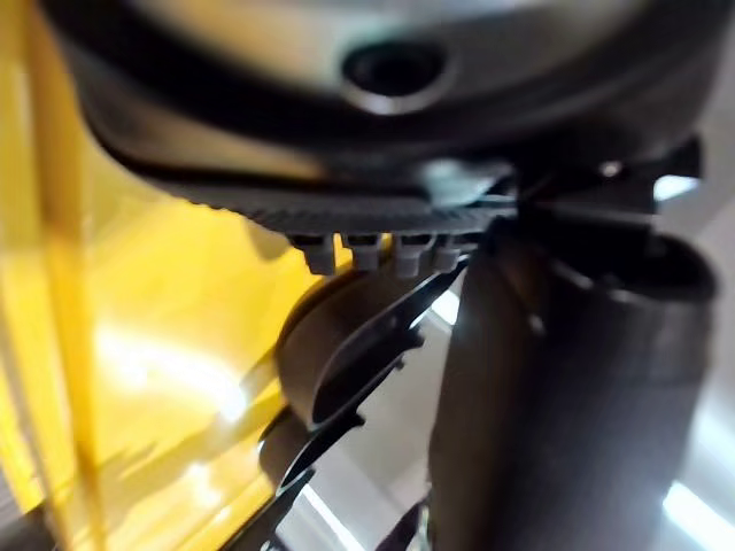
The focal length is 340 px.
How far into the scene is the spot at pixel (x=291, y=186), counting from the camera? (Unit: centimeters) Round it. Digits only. 6
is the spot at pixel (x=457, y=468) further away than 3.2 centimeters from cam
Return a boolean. true
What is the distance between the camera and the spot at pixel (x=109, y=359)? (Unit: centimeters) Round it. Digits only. 13
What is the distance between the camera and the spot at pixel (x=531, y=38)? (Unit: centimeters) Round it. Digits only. 5
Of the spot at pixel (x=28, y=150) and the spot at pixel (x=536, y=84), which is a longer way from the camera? spot at pixel (x=28, y=150)
